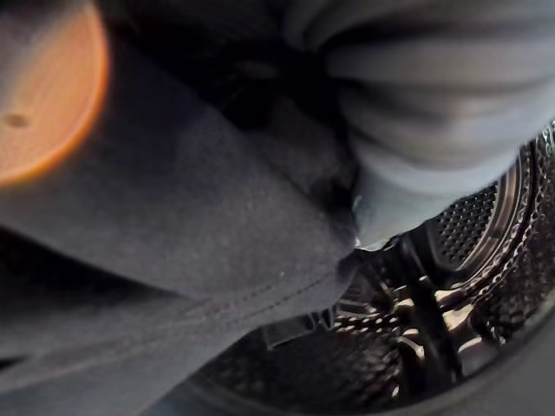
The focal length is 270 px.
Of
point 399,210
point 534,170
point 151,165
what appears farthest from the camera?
point 534,170

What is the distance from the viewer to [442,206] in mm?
71

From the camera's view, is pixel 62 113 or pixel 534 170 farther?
pixel 534 170

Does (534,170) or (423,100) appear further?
(534,170)

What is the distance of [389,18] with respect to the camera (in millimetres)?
44

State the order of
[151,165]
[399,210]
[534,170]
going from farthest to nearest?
1. [534,170]
2. [399,210]
3. [151,165]

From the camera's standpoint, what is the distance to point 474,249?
0.496 meters

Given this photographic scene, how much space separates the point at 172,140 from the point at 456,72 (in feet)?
0.163

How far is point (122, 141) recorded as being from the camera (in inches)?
2.14

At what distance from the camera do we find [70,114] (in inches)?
2.47

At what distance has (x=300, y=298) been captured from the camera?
0.076 m

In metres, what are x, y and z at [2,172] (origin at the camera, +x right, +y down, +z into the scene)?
(-0.045, -0.008, 0.042)

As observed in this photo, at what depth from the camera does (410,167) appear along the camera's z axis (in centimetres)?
6.1

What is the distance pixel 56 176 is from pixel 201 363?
5.3 cm

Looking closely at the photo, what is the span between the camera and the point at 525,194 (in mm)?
474

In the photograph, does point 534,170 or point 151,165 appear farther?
point 534,170

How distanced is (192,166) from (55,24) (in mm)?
35

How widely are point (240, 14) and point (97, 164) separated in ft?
0.160

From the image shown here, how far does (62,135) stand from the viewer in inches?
2.49

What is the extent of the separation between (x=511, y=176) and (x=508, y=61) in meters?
0.577

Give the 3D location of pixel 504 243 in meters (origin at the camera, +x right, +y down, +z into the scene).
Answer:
(0.393, 0.033, 0.487)

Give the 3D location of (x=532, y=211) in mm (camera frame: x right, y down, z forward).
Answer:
(432, -22, 471)

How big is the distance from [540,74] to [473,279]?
1.816 feet
